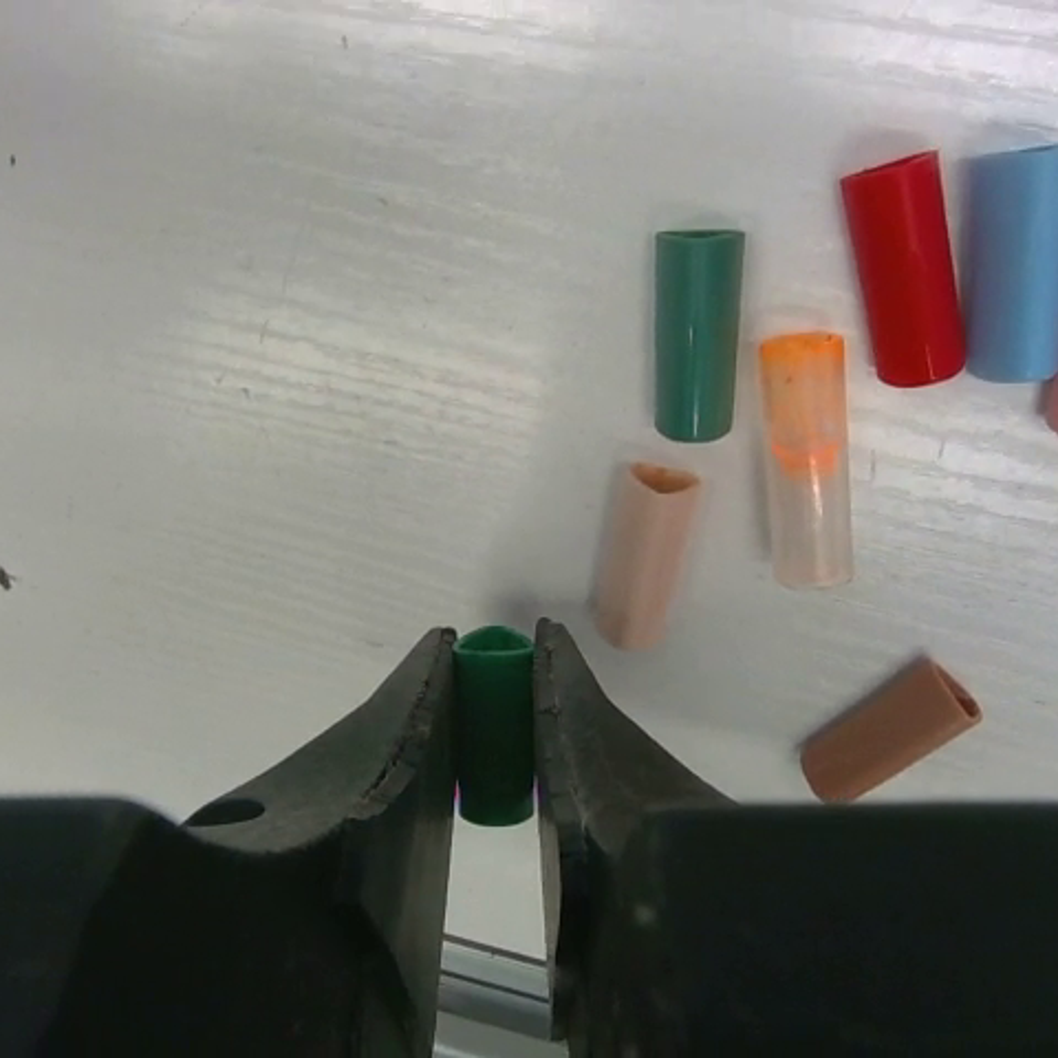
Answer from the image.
Q: would the green cap at pixel (697, 263) be more than 1 inch across
[a] No [b] Yes
A: [a] No
Q: What is the length of the red cap at pixel (893, 203) at its widest or tallest, whichever is longer?
[a] 0.6 inches [b] 1.2 inches [c] 0.3 inches
A: [b] 1.2 inches
Q: Work out which of the brown cap at pixel (918, 710) and the green cap at pixel (697, 263) is closer to the camera.
[a] the green cap [b] the brown cap
A: [a] the green cap
Q: Estimate depth: the red cap at pixel (893, 203).
[a] 7.4 inches [b] 4.5 inches [c] 2.8 inches [d] 1.7 inches
A: [b] 4.5 inches
